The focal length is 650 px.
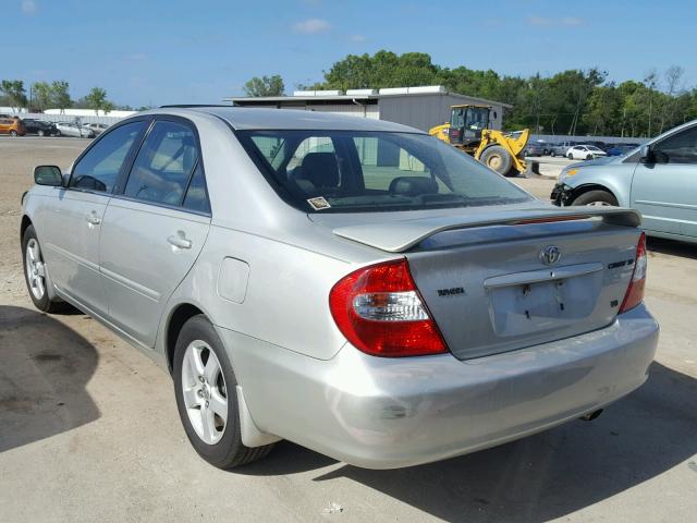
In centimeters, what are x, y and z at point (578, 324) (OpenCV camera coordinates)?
(94, 26, 265)

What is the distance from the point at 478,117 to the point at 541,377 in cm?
2770

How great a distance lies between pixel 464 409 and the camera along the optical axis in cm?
225

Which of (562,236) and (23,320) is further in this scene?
(23,320)

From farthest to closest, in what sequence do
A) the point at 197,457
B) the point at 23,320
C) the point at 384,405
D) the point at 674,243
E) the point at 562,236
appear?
the point at 674,243 > the point at 23,320 > the point at 197,457 > the point at 562,236 > the point at 384,405

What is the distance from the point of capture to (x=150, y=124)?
373 cm

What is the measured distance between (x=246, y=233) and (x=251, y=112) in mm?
1157

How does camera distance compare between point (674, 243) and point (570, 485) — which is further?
point (674, 243)

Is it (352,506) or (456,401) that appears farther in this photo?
(352,506)

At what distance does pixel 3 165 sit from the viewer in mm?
21250

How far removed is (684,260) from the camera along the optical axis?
794 centimetres

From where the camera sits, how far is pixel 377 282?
2.22m

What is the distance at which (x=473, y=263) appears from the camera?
233cm

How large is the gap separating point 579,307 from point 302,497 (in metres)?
1.41

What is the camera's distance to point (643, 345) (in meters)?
2.83

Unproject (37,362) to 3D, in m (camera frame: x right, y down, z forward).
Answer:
(-2.02, 0.65, 4.20)

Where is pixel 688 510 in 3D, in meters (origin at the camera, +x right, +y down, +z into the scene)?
(1.44, 1.05, 2.74)

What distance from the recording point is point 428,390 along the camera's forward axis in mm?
2188

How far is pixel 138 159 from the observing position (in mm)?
3701

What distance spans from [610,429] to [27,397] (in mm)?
3245

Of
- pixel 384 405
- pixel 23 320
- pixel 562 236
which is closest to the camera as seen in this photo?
pixel 384 405

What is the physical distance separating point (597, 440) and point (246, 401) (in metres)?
1.90

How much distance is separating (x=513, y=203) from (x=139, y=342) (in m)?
2.10
